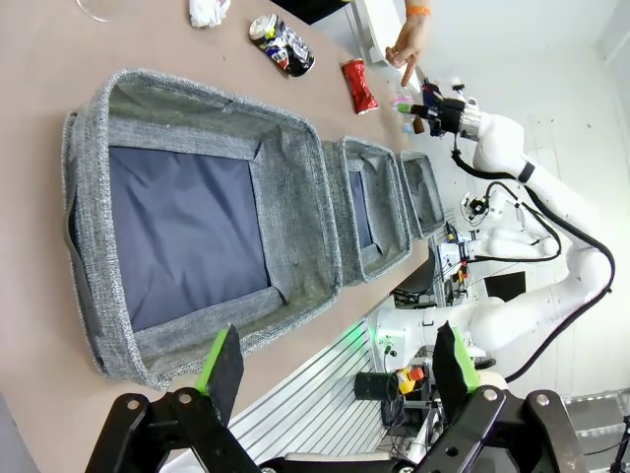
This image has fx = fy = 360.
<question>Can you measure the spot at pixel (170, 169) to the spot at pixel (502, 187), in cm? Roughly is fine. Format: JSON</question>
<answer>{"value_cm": 192}</answer>
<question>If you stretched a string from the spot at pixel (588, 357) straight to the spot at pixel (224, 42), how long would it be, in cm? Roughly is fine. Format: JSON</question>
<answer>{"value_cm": 413}</answer>
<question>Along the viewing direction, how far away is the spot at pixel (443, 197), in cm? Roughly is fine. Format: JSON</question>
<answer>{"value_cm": 360}</answer>
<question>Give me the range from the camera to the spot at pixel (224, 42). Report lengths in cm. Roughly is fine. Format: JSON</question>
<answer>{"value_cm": 42}</answer>
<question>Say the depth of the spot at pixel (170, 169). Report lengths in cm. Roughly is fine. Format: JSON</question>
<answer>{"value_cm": 32}</answer>
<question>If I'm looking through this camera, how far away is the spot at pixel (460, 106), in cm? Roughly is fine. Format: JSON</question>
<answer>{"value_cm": 84}</answer>
